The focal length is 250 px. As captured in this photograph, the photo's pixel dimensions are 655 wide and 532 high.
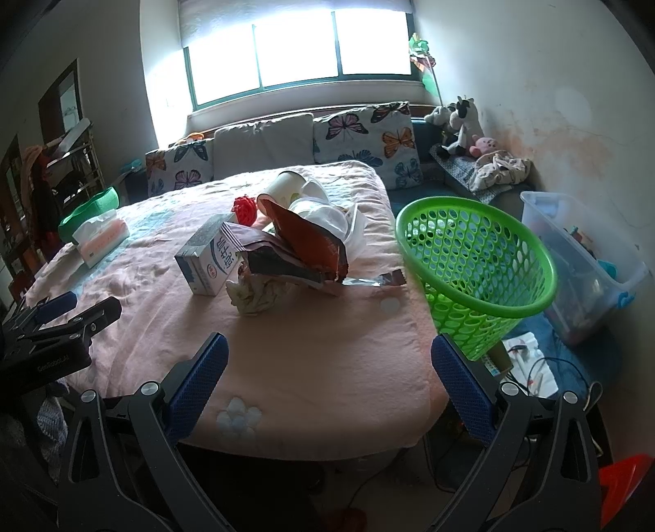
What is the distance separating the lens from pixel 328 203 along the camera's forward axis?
0.405 m

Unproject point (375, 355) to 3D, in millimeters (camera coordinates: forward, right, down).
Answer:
(215, 42, 83)

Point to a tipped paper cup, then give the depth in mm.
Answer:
[281,185], 438 mm

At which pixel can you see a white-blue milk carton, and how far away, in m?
[209,261], 0.284 m

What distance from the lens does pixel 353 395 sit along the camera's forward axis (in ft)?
0.612

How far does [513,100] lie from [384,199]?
100.9cm

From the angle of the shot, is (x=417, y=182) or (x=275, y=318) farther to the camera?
(x=417, y=182)

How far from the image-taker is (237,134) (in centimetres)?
121.2

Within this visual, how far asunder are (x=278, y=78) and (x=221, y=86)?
0.537 metres

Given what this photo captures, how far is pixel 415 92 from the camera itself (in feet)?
5.540

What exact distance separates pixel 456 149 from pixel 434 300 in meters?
1.185

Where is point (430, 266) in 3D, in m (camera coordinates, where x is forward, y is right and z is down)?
(0.491, 0.209, 0.006)

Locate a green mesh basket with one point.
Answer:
(479,270)

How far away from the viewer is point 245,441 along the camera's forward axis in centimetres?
16.6

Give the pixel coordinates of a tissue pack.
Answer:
(103, 237)

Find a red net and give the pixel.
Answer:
[245, 209]

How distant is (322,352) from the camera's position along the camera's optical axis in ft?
0.734

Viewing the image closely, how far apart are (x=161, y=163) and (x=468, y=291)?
5.406 feet

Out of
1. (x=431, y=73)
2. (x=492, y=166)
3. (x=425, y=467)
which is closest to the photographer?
(x=425, y=467)

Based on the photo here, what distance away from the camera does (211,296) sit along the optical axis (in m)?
0.298

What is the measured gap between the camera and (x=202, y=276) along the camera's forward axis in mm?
279

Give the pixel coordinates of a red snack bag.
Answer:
(312, 246)

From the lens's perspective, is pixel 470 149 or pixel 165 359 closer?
pixel 165 359
